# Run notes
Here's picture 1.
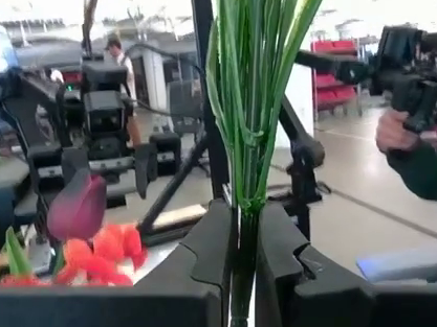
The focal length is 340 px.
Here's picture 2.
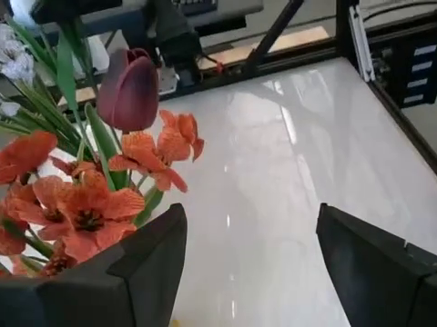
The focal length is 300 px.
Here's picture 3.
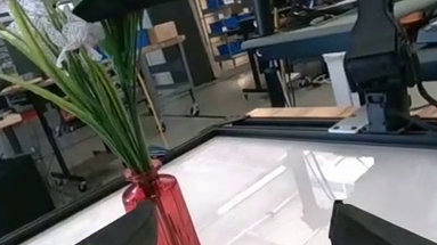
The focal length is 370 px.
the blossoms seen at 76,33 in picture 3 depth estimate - 26.0 centimetres
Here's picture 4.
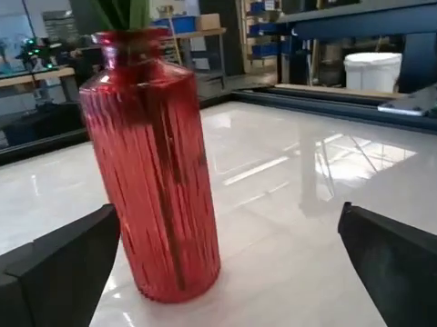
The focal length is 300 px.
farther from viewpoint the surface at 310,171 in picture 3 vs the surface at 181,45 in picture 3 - The surface at 181,45 in picture 3
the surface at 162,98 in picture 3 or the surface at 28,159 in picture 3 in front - The surface at 28,159 in picture 3
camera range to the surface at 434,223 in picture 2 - 35.3 centimetres
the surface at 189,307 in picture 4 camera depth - 15.0 centimetres
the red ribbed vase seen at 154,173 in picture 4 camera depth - 12.6 centimetres
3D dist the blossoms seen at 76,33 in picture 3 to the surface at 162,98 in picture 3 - 470.7 centimetres
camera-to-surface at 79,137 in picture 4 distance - 43.2 centimetres
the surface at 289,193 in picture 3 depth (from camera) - 47.6 centimetres
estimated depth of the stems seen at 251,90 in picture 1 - 9.8 centimetres
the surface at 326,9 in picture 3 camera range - 105.7 centimetres
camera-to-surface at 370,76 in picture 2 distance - 57.2 centimetres
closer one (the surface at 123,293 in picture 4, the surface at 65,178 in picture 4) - The surface at 123,293 in picture 4
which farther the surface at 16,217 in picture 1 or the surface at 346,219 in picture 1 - The surface at 346,219 in picture 1
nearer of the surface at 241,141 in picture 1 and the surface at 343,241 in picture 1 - The surface at 241,141 in picture 1
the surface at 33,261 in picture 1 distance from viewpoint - 69.1 centimetres
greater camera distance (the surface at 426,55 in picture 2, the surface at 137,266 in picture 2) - The surface at 426,55 in picture 2
